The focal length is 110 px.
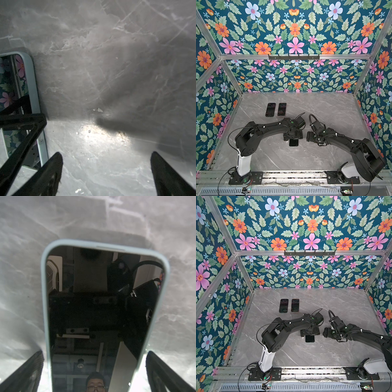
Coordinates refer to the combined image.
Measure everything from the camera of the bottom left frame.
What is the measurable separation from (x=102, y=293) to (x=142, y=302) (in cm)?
3.0

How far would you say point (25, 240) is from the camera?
0.061 metres

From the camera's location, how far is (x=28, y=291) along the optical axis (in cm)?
7.1

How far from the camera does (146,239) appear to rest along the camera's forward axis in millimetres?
66

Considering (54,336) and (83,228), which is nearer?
(83,228)

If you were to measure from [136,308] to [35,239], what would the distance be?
0.255 ft

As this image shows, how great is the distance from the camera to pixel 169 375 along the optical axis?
0.073 m

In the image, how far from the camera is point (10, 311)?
0.247ft

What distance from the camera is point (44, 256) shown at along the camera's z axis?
6.5cm

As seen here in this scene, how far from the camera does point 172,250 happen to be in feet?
0.228

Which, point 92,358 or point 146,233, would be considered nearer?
point 146,233

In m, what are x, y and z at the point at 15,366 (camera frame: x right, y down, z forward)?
(-0.072, 0.059, 0.093)

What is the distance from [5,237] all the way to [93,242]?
4.9cm

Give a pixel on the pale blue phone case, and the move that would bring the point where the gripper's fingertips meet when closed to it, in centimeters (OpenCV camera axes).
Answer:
[44, 297], offset (-3.3, -4.9, -2.0)

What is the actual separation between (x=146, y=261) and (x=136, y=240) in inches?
0.53

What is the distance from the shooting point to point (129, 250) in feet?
0.221

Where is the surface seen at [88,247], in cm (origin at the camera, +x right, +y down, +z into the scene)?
(-0.6, -2.6, 6.5)
